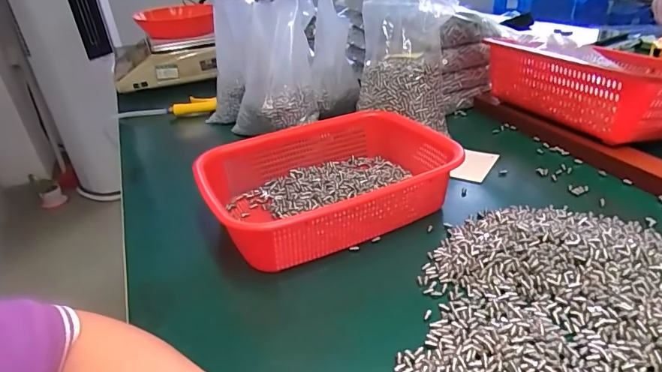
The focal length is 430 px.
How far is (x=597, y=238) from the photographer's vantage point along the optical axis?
404mm

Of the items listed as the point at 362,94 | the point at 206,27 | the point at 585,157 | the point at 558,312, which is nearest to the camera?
the point at 558,312

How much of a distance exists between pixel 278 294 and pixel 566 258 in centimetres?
27.9

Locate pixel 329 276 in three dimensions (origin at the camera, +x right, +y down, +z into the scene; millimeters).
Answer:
(-1, 96, 460)

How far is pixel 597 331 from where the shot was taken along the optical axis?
1.128 ft

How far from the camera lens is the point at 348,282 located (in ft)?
1.51

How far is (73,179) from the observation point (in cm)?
250.1

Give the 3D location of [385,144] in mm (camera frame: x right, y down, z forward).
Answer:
(78, -60, 622)

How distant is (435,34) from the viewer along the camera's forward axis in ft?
2.21

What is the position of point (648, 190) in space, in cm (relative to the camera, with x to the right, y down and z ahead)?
(37.7, 0.5, 51.4)

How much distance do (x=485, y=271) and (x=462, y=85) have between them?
17.96 inches

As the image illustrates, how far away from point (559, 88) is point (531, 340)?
412 millimetres

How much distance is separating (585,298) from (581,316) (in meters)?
0.02

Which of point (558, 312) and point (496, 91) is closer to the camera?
point (558, 312)

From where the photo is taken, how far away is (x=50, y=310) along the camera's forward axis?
311 mm

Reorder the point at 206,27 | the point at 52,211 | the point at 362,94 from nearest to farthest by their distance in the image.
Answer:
1. the point at 362,94
2. the point at 206,27
3. the point at 52,211

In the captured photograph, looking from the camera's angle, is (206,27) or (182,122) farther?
(206,27)

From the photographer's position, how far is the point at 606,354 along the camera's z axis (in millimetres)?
327

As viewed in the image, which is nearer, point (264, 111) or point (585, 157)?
point (585, 157)

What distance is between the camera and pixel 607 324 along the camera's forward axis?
0.35 meters

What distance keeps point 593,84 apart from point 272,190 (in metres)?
0.44

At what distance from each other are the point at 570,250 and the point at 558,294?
0.154ft

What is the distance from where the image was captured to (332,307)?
45.2 cm
